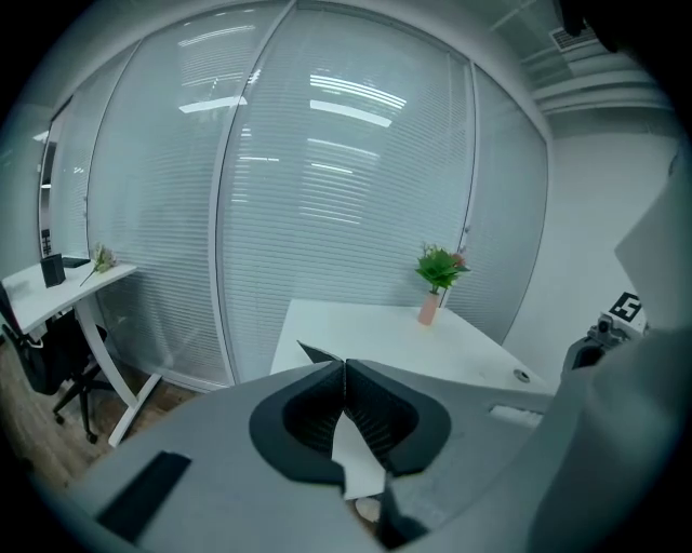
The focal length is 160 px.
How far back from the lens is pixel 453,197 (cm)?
Looks like 67.2 centimeters.
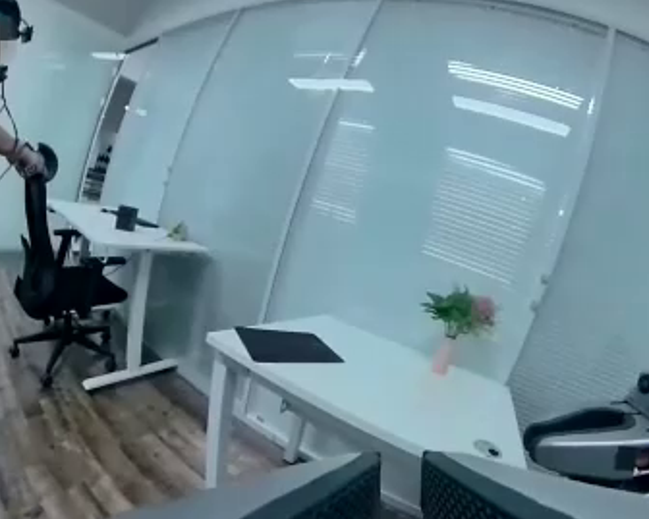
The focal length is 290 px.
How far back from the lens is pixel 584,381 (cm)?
Looks like 73.4 centimeters.
